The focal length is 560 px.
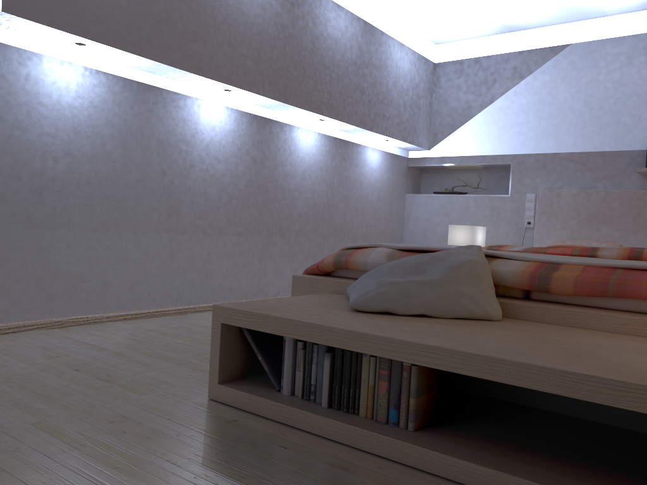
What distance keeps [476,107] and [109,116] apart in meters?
3.37

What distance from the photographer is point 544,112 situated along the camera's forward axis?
15.5ft

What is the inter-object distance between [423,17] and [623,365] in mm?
4083

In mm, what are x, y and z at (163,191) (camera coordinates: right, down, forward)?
(-920, -297, 3231)

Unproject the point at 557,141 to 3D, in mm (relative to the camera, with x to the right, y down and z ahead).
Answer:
(1952, -840, 4672)

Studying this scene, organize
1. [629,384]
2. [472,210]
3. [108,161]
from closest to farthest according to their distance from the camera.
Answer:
1. [629,384]
2. [108,161]
3. [472,210]

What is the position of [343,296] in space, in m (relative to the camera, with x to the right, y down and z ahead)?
(0.08, 0.21, 2.20)

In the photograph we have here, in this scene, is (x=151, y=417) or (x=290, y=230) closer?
(x=151, y=417)

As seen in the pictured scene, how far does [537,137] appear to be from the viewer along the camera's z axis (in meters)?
4.77

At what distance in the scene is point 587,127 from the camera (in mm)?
4533

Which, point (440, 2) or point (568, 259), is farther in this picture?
point (440, 2)

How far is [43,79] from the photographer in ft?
8.70

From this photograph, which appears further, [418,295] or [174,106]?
[174,106]

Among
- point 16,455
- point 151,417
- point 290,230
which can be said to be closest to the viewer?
point 16,455

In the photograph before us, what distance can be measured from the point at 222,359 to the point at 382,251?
860 mm

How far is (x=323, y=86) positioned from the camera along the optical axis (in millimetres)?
3995

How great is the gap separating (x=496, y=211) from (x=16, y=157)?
12.5 feet

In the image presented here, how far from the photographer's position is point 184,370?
212 centimetres

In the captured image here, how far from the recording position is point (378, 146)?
5048mm

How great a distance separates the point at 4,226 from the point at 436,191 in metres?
3.85

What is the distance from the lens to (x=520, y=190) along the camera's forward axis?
4848 mm

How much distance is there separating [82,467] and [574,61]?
4.68 meters

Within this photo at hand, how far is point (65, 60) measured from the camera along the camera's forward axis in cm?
273
